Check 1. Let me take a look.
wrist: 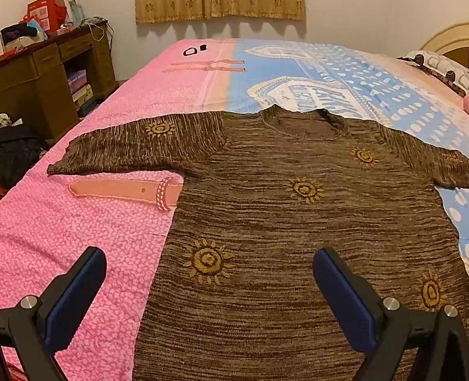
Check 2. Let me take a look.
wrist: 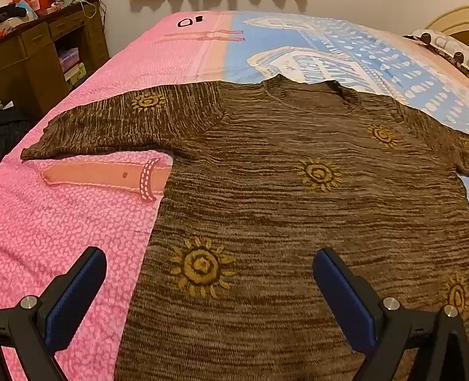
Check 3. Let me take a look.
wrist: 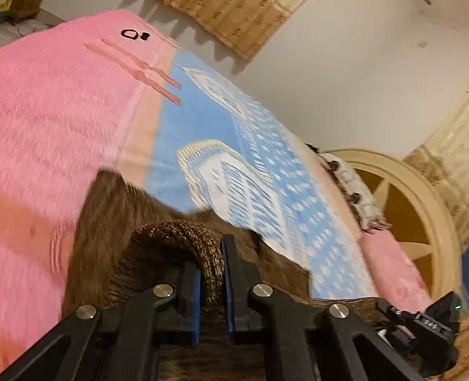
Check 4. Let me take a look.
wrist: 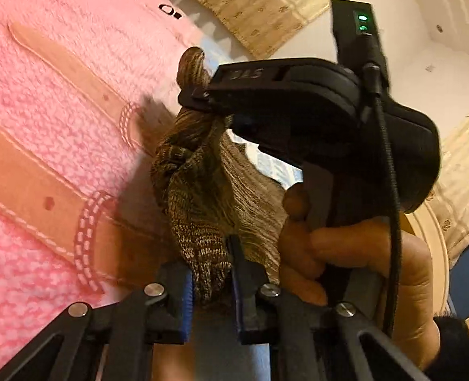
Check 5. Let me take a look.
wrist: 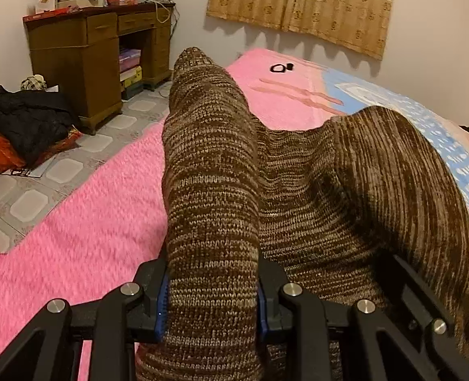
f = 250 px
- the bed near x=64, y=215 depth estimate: 21.1cm
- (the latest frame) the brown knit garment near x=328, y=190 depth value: 13.3cm
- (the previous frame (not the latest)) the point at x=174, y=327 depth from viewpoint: 6.7cm
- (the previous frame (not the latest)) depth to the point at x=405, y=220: 134.1cm
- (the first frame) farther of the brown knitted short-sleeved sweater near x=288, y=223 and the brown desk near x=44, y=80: the brown desk
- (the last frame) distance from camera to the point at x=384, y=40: 141.8cm
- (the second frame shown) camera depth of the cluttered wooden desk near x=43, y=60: 104.1cm
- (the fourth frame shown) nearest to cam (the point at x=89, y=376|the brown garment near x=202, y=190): the point at x=89, y=376
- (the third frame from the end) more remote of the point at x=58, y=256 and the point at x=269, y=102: the point at x=269, y=102
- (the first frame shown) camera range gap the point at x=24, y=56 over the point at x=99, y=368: 75.3cm
